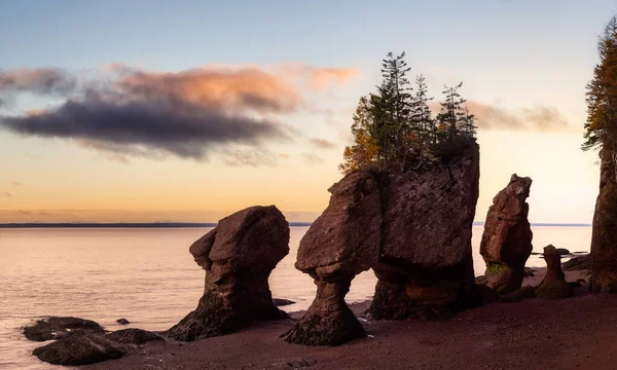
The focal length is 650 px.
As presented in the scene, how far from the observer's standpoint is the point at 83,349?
37.5m

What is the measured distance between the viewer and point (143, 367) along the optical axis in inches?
1341

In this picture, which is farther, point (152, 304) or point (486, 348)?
point (152, 304)

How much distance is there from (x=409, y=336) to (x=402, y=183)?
8759 millimetres

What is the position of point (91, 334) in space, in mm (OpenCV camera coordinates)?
(-14520, 9989, 43469)

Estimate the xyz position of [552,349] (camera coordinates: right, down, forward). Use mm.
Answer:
(11189, 7561, 29828)

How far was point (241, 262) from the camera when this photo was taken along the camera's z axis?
41.6 metres

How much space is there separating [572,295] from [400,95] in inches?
645

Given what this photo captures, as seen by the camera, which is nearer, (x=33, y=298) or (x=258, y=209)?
(x=258, y=209)

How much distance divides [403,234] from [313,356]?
869 centimetres

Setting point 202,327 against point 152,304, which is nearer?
point 202,327

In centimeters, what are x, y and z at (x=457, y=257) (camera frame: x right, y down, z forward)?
(852, 416, 3734)

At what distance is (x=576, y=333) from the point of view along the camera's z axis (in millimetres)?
31781

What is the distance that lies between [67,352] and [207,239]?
11322mm

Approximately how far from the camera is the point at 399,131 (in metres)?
40.8

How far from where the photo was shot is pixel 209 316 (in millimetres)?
41781

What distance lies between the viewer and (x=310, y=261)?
117 ft

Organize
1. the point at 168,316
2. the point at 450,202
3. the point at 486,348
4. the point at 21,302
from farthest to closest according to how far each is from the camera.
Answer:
the point at 21,302 → the point at 168,316 → the point at 450,202 → the point at 486,348

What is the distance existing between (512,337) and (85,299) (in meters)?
57.3

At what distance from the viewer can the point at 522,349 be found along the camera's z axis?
30250mm

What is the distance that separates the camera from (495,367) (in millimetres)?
28406

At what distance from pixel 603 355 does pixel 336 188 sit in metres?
15.8

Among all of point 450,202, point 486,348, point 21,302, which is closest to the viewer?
point 486,348
